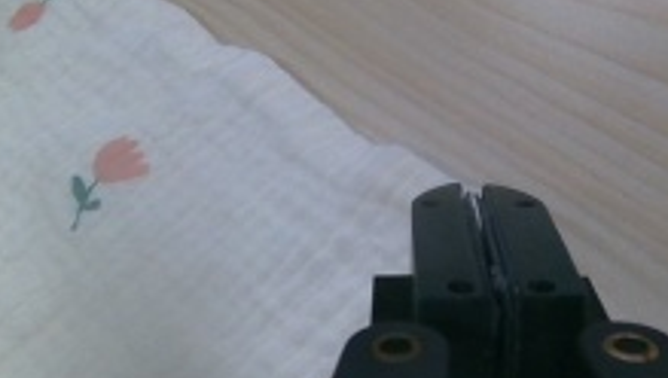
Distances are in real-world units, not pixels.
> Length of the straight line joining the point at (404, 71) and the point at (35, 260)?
10.9 centimetres
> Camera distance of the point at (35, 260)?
18.2 centimetres
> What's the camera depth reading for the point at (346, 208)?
16.2 centimetres
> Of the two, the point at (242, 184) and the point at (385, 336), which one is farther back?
The point at (242, 184)
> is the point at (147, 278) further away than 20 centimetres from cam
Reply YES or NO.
NO
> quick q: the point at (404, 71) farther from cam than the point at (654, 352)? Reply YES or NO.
YES
